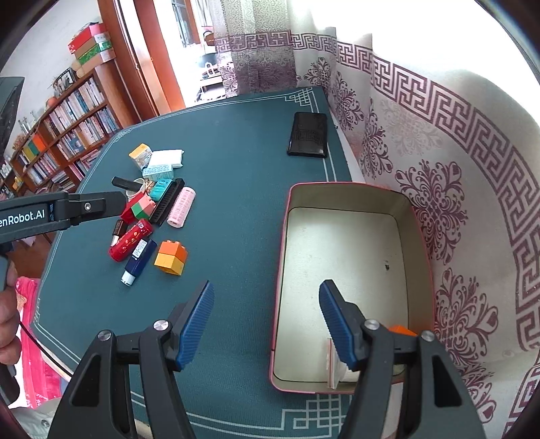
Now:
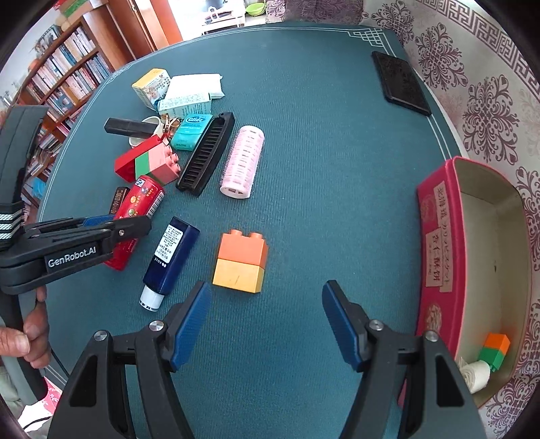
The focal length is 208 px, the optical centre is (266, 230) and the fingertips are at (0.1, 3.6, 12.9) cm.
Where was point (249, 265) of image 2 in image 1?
[170, 255]
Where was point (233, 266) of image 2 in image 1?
[163, 256]
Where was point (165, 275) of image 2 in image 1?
[136, 264]
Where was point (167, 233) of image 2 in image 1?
[140, 243]
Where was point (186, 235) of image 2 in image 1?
[148, 244]
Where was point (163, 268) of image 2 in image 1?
[135, 261]
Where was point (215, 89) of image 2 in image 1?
[177, 161]
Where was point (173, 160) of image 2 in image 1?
[149, 206]
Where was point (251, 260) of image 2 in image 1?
[171, 253]
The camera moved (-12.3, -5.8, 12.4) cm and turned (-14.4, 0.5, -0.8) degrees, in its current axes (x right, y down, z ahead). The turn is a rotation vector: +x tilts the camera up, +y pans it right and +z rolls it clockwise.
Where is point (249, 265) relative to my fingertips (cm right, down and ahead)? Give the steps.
In image 1: (170, 255)
Lens distortion: too large to triangulate
Estimated depth ≈ 14.1 cm
Right of the camera = (x - centre x) · depth / focal length = (249 - 266) · 14.1 / 208 = -1.2 cm
Down from the camera = (y - centre y) · depth / focal length = (265 - 230) · 14.1 / 208 = 2.4 cm
Offset = (right, down, depth) - fingertips = (-1.2, 2.4, 14.1) - (0.1, 3.6, 12.9) = (-1.3, -1.2, 1.2) cm
If I closed now, would that point be between the fingertips? maybe
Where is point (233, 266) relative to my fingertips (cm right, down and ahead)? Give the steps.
In image 1: (163, 256)
Lens distortion: too large to triangulate
Estimated depth ≈ 14.2 cm
Right of the camera = (x - centre x) · depth / focal length = (233 - 266) · 14.2 / 208 = -2.3 cm
Down from the camera = (y - centre y) · depth / focal length = (266 - 230) · 14.2 / 208 = 2.5 cm
Offset = (right, down, depth) - fingertips = (-2.3, 2.5, 14.2) - (0.1, 3.6, 12.9) = (-2.4, -1.1, 1.3) cm
If I closed now, would that point be between the fingertips? no
